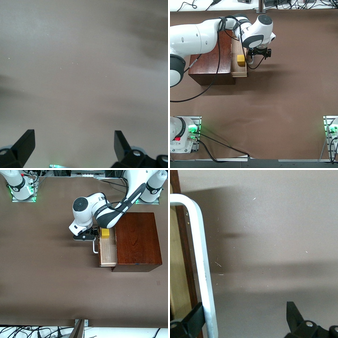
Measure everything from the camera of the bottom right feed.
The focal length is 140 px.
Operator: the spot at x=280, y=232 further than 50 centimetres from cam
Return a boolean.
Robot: false
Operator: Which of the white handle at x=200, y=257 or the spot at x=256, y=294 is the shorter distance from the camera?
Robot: Of the white handle at x=200, y=257 and the spot at x=256, y=294, the shallower in depth is the white handle at x=200, y=257.
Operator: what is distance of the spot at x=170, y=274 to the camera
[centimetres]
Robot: Measured from the camera, the spot at x=170, y=274 is 13.9 centimetres away.
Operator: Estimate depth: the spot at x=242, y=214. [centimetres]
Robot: The depth of the spot at x=242, y=214 is 26.6 centimetres.
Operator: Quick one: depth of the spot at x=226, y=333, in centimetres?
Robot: Relative to the camera, the spot at x=226, y=333 sits at a depth of 30.8 centimetres.
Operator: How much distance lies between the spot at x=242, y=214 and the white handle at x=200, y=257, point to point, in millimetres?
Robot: Between the spot at x=242, y=214 and the white handle at x=200, y=257, the distance is 159 millimetres.
